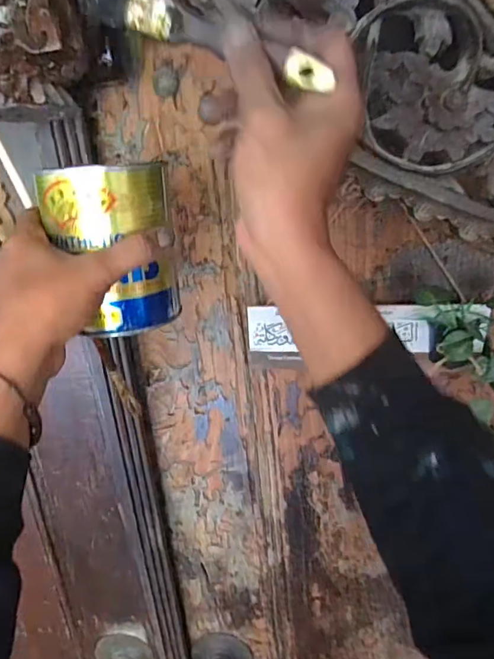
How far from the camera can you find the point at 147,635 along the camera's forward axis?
27.05 inches

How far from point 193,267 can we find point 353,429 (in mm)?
305

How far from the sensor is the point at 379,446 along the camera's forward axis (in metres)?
0.274

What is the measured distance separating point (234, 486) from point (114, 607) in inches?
11.26

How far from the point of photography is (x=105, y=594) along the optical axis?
682 millimetres

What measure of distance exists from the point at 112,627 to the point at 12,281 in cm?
62.8

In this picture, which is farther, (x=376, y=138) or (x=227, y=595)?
(x=227, y=595)

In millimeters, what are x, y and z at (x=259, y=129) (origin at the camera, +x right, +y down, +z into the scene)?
(6, -107, 255)

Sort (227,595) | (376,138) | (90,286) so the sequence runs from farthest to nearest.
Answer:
(227,595) > (376,138) > (90,286)

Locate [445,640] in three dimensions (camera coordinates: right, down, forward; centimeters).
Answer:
(11.3, 17.8, 27.1)

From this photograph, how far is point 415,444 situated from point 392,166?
0.213 m

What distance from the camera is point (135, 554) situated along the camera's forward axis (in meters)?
0.604

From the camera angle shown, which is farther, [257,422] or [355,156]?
[257,422]

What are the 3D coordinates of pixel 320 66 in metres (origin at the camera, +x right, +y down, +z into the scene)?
(0.041, -0.150, 0.272)

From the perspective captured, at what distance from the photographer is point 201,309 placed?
54.6 centimetres

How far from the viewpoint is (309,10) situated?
339 millimetres

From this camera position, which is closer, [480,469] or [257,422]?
[480,469]

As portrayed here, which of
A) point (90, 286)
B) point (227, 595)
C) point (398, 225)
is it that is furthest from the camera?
point (227, 595)

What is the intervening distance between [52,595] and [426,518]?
2.142 ft

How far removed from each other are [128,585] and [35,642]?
0.692ft

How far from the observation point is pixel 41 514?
0.648 metres

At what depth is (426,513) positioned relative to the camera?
266mm

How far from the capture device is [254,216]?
0.272 metres
